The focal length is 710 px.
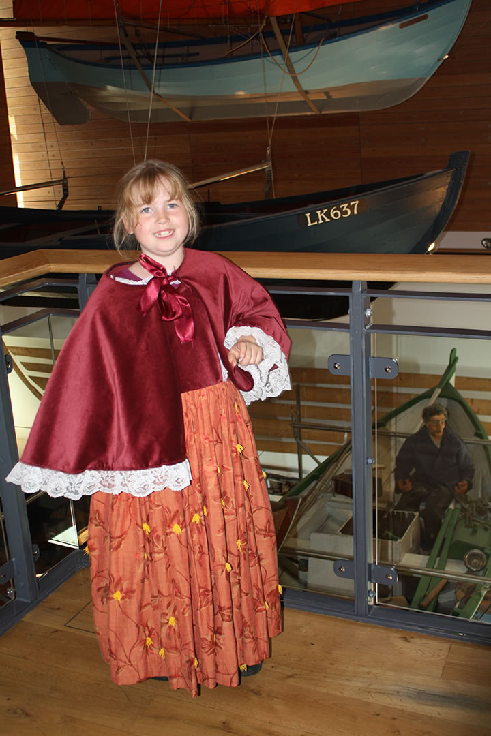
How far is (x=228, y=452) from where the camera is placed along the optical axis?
4.60ft

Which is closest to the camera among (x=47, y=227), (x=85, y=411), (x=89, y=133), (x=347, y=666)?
(x=85, y=411)

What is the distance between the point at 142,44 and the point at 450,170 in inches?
126

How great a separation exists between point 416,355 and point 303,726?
802 mm

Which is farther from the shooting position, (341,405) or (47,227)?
(47,227)

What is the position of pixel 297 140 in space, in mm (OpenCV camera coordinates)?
(490, -2144, 6656)

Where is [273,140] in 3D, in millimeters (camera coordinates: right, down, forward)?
(270, -2173, 6746)

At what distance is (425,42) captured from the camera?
554cm

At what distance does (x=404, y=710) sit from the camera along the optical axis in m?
1.41

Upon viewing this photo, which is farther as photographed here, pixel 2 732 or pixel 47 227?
pixel 47 227

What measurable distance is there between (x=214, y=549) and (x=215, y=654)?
23 centimetres

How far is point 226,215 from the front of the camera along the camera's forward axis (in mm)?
5285

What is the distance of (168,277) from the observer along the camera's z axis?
132 centimetres

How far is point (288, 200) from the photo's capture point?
5.50 meters

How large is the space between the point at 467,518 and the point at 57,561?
106 cm

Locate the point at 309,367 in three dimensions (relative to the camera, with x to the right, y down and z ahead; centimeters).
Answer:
(15, 0, 170)

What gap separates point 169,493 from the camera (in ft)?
4.43

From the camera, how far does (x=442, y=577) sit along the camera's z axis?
1.67 m

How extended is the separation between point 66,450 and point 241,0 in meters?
5.06

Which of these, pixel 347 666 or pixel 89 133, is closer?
pixel 347 666

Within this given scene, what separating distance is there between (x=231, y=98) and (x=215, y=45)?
1.43 ft

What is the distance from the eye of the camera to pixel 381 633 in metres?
1.65

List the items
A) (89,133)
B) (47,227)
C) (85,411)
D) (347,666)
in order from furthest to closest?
1. (89,133)
2. (47,227)
3. (347,666)
4. (85,411)
